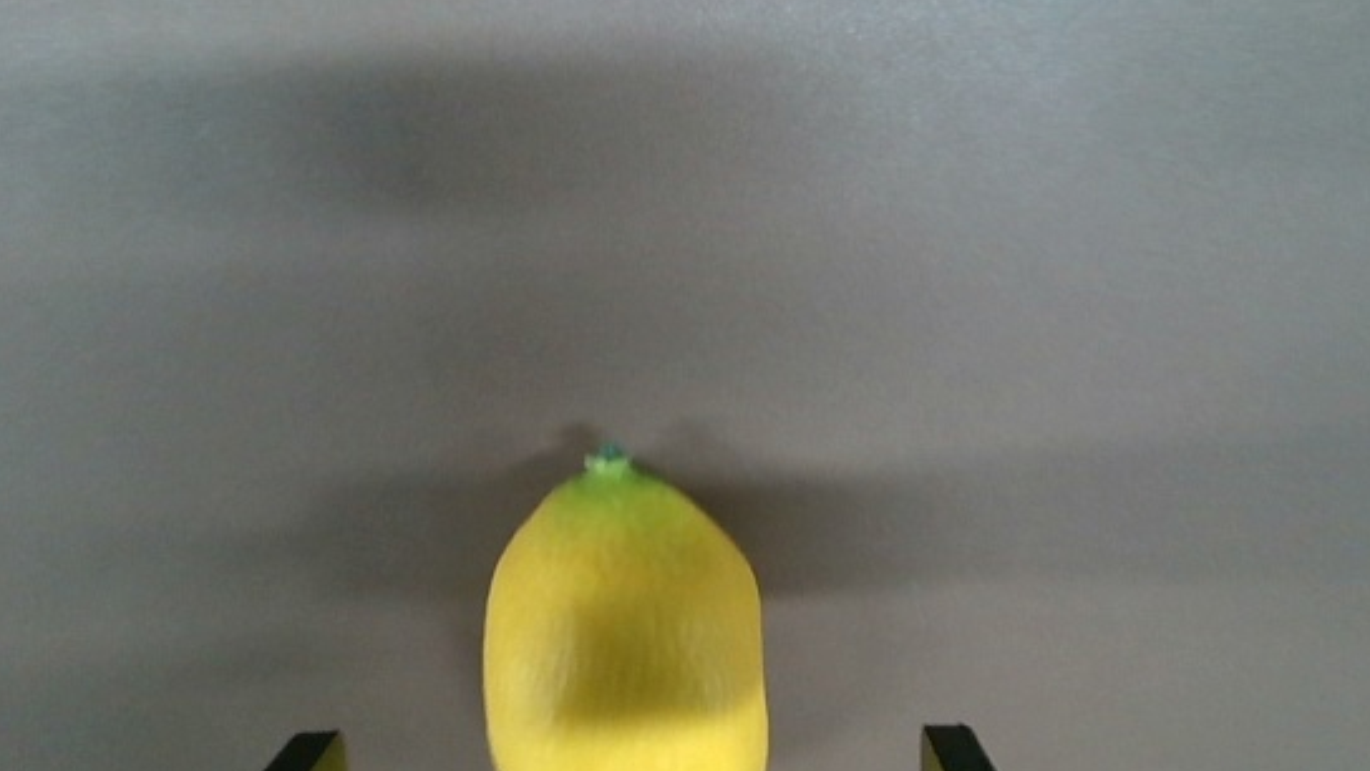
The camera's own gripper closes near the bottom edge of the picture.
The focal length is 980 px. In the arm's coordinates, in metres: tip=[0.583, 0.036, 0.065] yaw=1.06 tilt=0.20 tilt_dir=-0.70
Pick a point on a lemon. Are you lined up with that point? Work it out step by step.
Lemon: pixel (625, 704)
Where the gripper would land: (641, 709)
Error right in the image ≈ -0.004 m
Error up in the image ≈ 0.000 m
Image right, in the arm's axes = (cos(yaw), sin(yaw)) = (cos(1.06), sin(1.06)) = (0.489, 0.872)
Image up, in the arm's axes = (-sin(yaw), cos(yaw)) = (-0.872, 0.489)
Move = error right × image right + error up × image up = -0.004 × (0.489, 0.872) + 0.000 × (-0.872, 0.489) = (-0.002, -0.003) m
Goal = tip + move = (0.583, 0.036) + (-0.002, -0.003) = (0.581, 0.033) m
Length of the move = √((-0.002)² + (-0.003)²) = 0.004 m
Lined up (within 0.02 m)? 0.004 < 0.02, so yes
